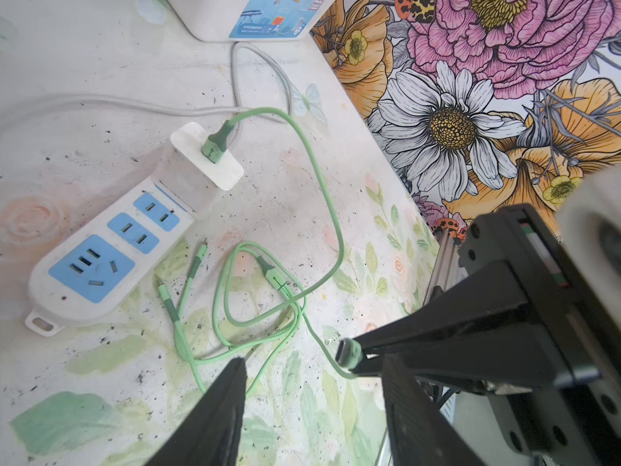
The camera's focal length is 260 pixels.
(1) What's the range from the camera to the spot at pixel column 477, row 148? Answer in centimetres.
Solution: 56.9 cm
(2) Which is closer: the spot at pixel column 140, row 105, the spot at pixel column 134, row 303?
Solution: the spot at pixel column 134, row 303
(3) So how far away from us is the spot at pixel column 383, row 212 in this picture? Answer in centimetres.
Solution: 51.7 cm
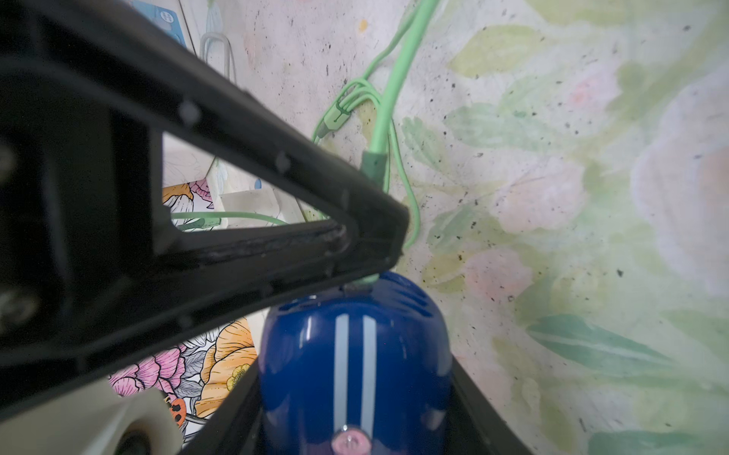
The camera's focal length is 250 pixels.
(4) What's the range from the camera to the spot at pixel column 344, row 341? Answer in centimetres.
Solution: 6.5 cm
(5) Which is closer: the spot at pixel column 507, row 270, the spot at pixel column 613, row 146?
Solution: the spot at pixel column 613, row 146
(6) So how far away from us is the spot at pixel column 286, row 20 in this picture? Answer in centimetres.
Solution: 25.5 cm
